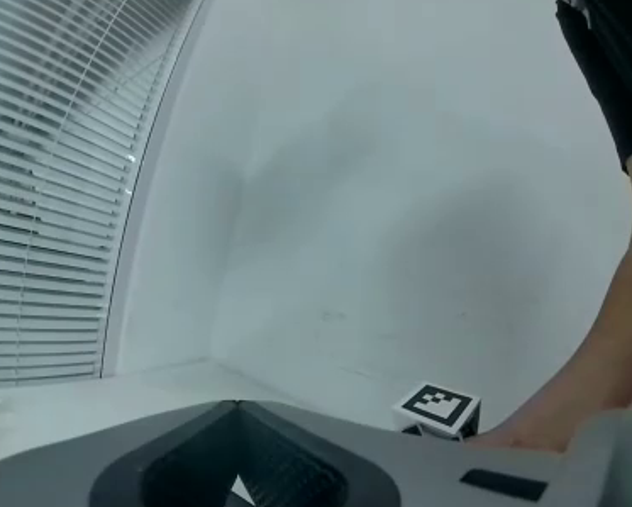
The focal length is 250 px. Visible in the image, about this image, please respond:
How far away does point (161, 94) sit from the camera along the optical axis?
43.4 cm

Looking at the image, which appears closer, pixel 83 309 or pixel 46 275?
pixel 46 275

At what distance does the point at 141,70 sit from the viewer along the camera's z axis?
397 millimetres

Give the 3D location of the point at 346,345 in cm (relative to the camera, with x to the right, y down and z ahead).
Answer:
(7.0, 19.4, 53.9)

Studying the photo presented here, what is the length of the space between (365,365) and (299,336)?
0.160 m

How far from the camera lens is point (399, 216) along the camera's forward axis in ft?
1.816

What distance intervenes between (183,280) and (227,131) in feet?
1.356

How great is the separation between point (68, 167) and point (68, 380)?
397 millimetres

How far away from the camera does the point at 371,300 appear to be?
1.771 feet

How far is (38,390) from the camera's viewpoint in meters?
0.215

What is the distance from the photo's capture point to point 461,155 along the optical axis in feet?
1.748

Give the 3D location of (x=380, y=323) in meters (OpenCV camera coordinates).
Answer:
(0.135, 0.140, 0.526)

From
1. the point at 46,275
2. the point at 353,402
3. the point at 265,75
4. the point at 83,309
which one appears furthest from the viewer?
the point at 265,75

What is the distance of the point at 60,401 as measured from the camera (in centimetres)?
22.5

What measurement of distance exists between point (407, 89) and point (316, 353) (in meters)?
0.670

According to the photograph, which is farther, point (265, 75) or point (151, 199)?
point (265, 75)

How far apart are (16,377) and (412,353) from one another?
2.424 feet

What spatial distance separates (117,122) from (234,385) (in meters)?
0.614

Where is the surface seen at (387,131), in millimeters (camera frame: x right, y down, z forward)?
(175, -285, 595)

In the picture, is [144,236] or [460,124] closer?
[144,236]

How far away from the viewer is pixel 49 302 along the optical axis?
277 millimetres

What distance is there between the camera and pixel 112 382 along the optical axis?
0.345 metres

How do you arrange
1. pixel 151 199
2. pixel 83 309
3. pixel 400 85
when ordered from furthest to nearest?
pixel 400 85 > pixel 151 199 > pixel 83 309
